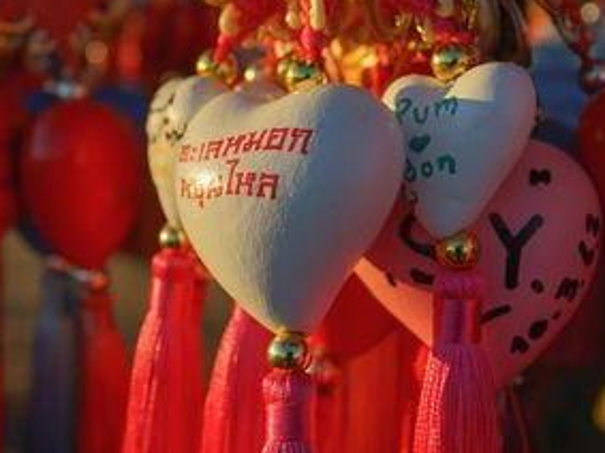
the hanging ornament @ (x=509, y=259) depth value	17 in.
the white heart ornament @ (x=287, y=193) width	2 in.
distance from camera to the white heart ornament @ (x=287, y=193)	16 in.
